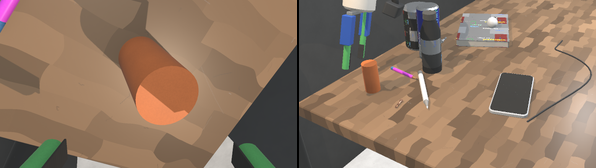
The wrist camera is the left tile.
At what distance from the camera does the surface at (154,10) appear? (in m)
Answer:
Around 0.153 meters.
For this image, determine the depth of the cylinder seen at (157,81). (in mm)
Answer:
Around 103 millimeters.
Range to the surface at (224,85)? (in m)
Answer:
Around 0.194 meters.
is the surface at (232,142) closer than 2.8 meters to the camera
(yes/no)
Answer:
Yes.
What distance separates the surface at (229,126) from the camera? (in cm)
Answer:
Around 21.6 centimeters.
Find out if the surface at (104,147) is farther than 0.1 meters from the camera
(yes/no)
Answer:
Yes.
